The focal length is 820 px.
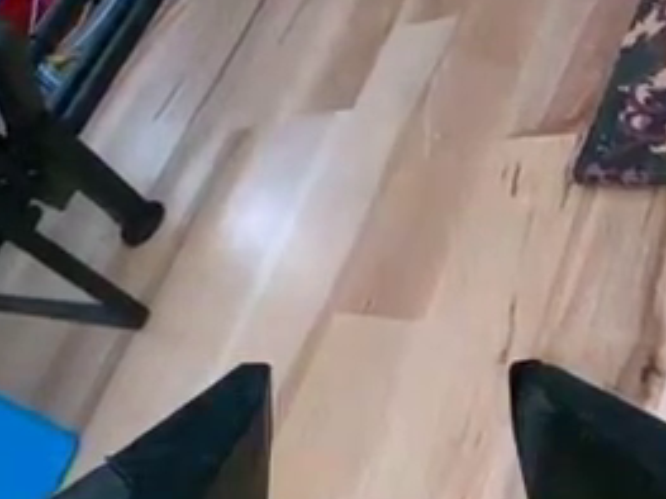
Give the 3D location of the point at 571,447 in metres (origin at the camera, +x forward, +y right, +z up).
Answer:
(0.082, 0.024, -0.020)

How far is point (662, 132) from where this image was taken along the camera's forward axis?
0.279 m

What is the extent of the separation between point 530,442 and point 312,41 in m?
0.390

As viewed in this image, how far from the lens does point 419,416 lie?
27.2 centimetres

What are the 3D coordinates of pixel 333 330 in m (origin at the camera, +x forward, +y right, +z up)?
(0.319, 0.000, -0.031)

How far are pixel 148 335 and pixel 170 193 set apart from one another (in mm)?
96

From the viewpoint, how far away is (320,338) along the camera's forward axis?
0.320m

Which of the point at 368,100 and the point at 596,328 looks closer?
the point at 596,328

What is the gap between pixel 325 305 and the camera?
1.077 feet

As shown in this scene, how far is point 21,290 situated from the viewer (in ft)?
1.609

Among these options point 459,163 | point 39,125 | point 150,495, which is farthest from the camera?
point 39,125

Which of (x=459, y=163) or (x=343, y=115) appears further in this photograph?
(x=343, y=115)

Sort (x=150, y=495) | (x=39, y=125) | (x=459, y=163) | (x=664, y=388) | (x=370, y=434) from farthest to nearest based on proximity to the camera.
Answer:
(x=39, y=125) → (x=459, y=163) → (x=370, y=434) → (x=664, y=388) → (x=150, y=495)

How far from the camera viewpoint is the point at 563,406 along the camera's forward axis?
0.090 meters

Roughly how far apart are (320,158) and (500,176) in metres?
0.103

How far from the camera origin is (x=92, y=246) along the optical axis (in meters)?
0.470

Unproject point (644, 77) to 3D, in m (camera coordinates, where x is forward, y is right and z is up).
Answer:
(0.299, 0.111, 0.062)

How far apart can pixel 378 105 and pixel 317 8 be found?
0.118 meters

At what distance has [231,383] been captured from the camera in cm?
9.9

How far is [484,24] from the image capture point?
1.228 feet

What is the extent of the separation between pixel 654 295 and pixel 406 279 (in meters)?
0.093

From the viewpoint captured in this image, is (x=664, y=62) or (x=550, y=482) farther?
(x=664, y=62)

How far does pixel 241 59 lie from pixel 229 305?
191mm
